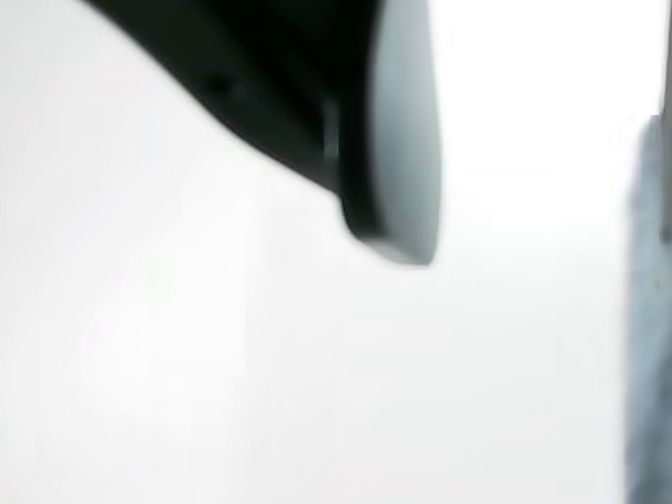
Where along the depth axis is point 407,449, counting from the camera? Roughly is fine. Approx. 12 inches
Which of these two is further from the camera: point 654,26, point 488,158? Point 488,158
From where this photo was taken, how far away is point 598,151? Roughly is fine. Approx. 8 inches
Camera-to-point 72,235 range? Roughly is fine. Approx. 19 inches
I want to know how far point 336,431 is from the camera. Roughly is fine. Approx. 13 inches
I want to know how far point 293,243 is from the camera. Roughly is fine. Approx. 13 inches
how far is it point 488,158 to point 407,449
Roughly is fine. Approx. 4 inches
